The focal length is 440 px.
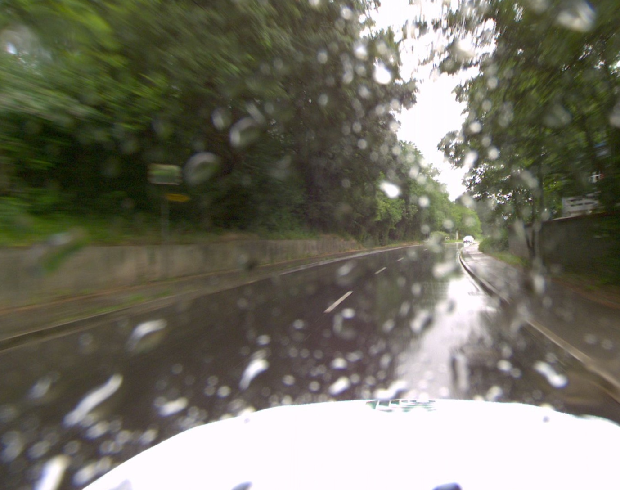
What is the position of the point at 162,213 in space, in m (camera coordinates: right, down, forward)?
(-4.87, -1.12, 16.43)

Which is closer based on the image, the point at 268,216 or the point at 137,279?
the point at 137,279

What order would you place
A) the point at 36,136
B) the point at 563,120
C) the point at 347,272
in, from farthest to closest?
1. the point at 347,272
2. the point at 36,136
3. the point at 563,120

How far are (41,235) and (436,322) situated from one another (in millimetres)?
8382

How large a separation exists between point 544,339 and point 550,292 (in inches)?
160

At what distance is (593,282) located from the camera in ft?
31.0

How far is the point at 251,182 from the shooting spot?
62.0ft

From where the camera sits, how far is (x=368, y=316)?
8.29 m

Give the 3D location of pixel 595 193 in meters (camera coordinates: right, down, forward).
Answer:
(7.39, -1.31, 10.06)

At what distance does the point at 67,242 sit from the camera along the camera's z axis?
10852mm

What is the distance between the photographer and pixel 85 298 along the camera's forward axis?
1077 cm

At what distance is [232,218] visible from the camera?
2084 centimetres

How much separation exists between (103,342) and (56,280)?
200 centimetres

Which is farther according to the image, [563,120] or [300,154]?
[300,154]

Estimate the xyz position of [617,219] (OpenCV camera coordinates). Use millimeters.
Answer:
(6772, -546, 8483)

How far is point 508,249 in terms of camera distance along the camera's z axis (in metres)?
26.8

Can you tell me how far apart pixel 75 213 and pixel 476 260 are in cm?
1684

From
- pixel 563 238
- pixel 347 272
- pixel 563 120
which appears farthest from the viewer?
pixel 347 272

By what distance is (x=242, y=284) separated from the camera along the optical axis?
1446cm

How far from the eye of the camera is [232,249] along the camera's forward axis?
18.7m

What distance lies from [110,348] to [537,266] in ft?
45.7

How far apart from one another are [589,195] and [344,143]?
60.7 ft

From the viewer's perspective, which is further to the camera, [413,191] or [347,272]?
[413,191]
